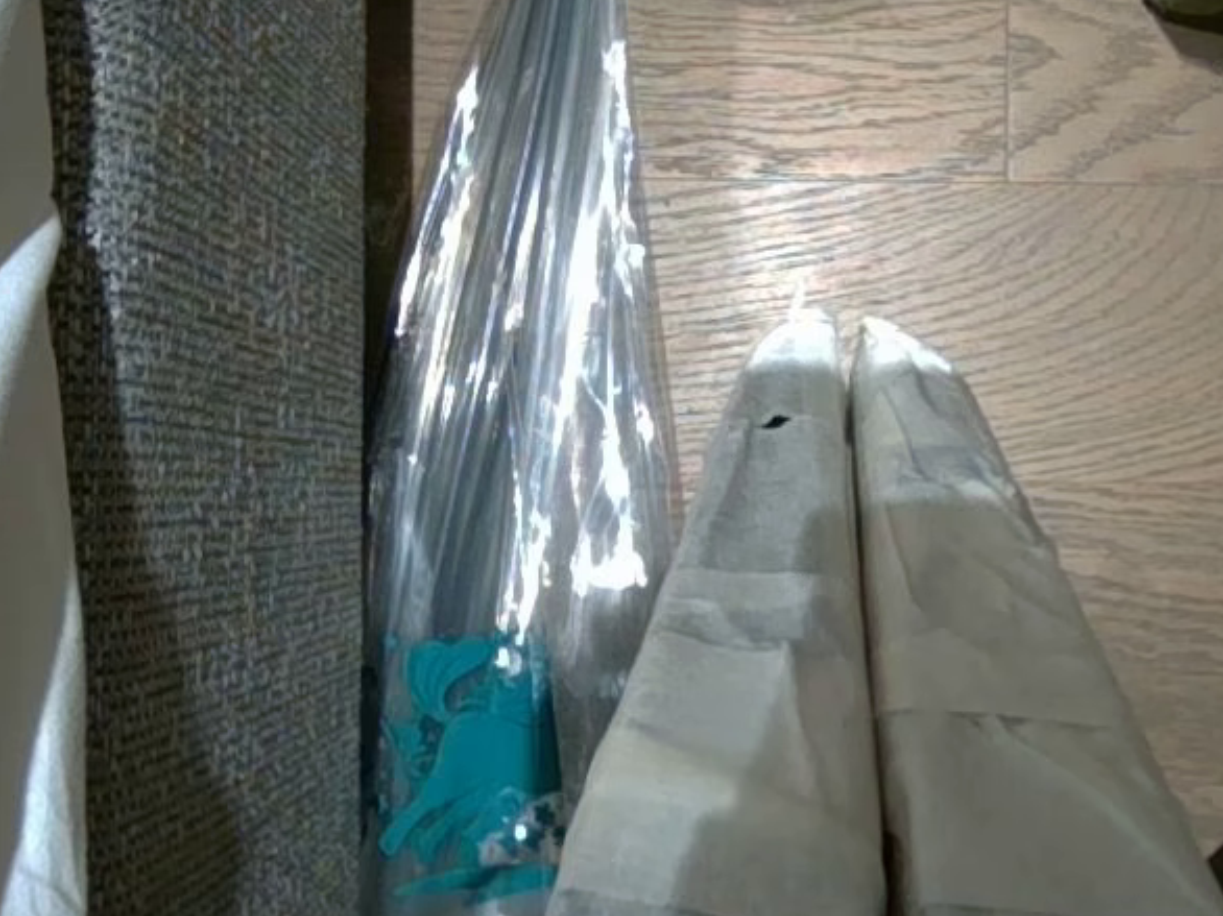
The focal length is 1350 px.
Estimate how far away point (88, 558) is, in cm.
28.4
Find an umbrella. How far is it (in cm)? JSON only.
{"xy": [520, 460], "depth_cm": 52.9}
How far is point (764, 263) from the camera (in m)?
0.59
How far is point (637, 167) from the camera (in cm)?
57.7
